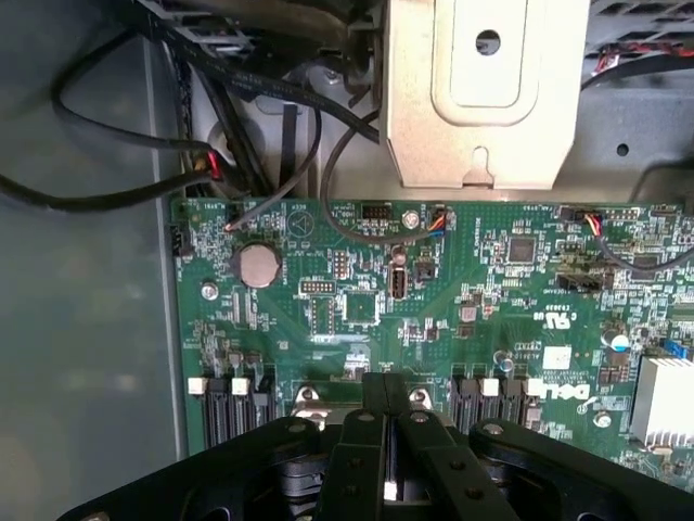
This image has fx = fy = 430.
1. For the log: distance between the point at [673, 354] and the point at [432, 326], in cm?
11.2 cm
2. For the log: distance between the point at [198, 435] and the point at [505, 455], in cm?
17.0 cm
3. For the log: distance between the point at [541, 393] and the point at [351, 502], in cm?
14.9 cm
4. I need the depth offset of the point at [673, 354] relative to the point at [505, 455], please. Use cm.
10.1 cm
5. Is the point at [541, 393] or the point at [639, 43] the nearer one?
the point at [639, 43]
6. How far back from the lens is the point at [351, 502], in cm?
7.2 cm
